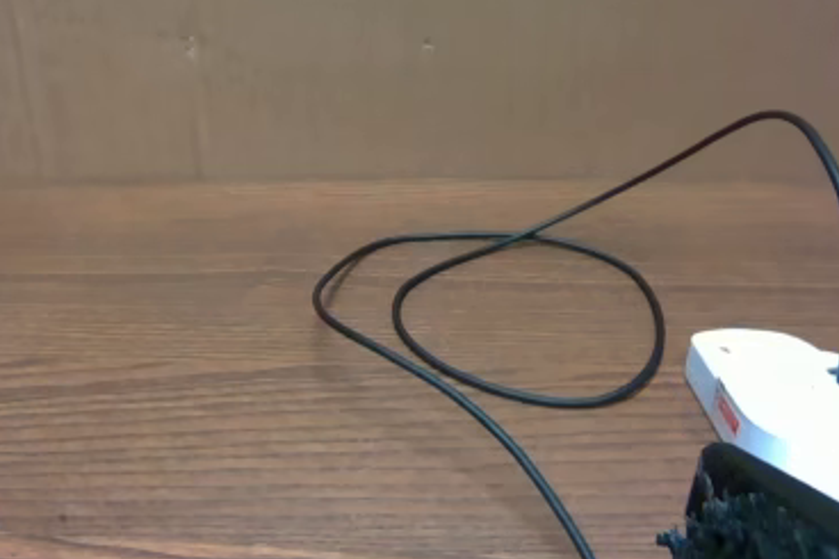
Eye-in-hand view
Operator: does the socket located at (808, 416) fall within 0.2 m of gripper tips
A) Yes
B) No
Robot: B)
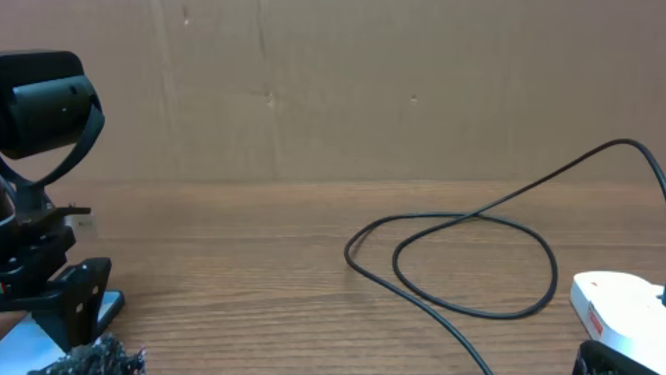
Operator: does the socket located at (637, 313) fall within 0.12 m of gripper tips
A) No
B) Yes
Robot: A)
